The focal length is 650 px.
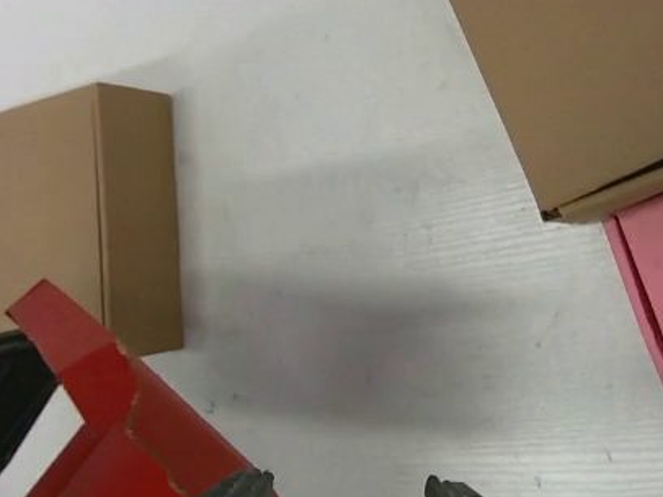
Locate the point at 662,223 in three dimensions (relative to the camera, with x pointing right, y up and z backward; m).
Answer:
(0.130, 0.010, -0.248)

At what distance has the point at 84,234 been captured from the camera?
41.7cm

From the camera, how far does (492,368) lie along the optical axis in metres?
0.324

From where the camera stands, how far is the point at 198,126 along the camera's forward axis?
43.8 cm

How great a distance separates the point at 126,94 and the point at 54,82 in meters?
0.157

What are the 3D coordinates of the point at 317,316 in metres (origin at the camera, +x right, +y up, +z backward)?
(-0.008, -0.040, -0.387)

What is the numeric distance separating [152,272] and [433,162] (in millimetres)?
212

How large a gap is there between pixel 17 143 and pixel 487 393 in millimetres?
363

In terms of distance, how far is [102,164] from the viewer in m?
0.408

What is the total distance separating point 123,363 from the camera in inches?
8.67

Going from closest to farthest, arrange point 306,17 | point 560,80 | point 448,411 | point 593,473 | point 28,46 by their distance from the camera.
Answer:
point 560,80 < point 593,473 < point 448,411 < point 306,17 < point 28,46

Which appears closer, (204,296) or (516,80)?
(516,80)

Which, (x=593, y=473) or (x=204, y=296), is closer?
(x=593, y=473)

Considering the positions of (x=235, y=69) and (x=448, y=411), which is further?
(x=235, y=69)

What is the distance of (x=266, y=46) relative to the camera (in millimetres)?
398

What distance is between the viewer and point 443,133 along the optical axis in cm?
33.1

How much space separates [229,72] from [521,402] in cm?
26.9

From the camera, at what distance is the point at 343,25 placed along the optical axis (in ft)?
1.192

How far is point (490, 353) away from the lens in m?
0.324

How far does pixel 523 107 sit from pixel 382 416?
0.197m

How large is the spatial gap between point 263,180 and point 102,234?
108 millimetres

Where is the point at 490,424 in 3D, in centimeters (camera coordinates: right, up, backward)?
(8.1, -8.9, -32.7)

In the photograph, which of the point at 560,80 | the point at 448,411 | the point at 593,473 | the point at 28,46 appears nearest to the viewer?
the point at 560,80
